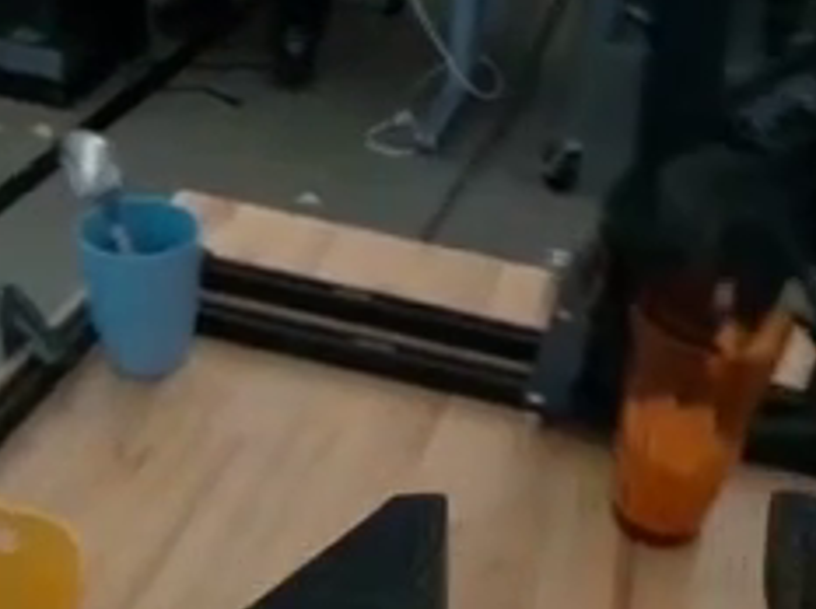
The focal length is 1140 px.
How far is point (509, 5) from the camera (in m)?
3.783
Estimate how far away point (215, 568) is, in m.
0.645
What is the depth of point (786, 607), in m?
0.101
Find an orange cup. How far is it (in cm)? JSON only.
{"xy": [702, 362], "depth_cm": 63.5}
